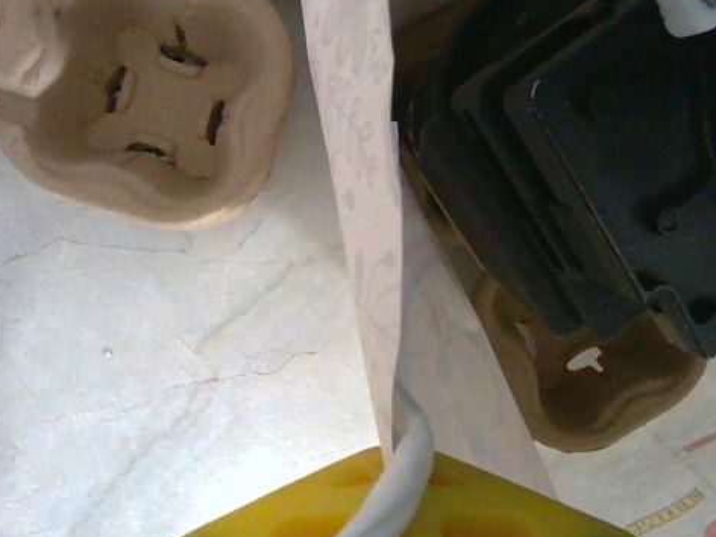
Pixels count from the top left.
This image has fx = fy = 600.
(1) Could you estimate how far the spot at (666, 103) is from the camera (inches)? Digits only.
Solution: 3.5
(2) Find which of the spot at (266, 384) and the spot at (518, 202) lies farther from the camera.
Solution: spot at (266, 384)
(3) Find the real distance, not the image one, between the spot at (518, 202) and the spot at (88, 487). Give it in inches. Digits only.
Solution: 10.9
(4) Looking at this photo, what's the depth of the spot at (88, 487) (inches)? Digits only.
Solution: 12.0
(5) In this picture, how far from the camera is the spot at (601, 496) (inches)? Digits only.
Solution: 13.2
(6) So how far away from us is the spot at (90, 369) in this picture (inches)? Digits only.
Solution: 12.0
(7) What's the depth of the spot at (132, 316) in this frame (inches)? Digits only.
Solution: 12.0
